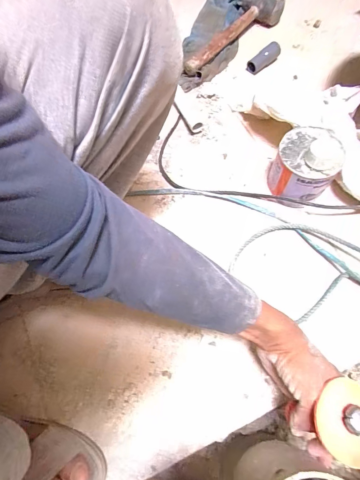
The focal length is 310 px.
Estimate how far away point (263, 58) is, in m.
0.645
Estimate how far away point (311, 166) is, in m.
0.458
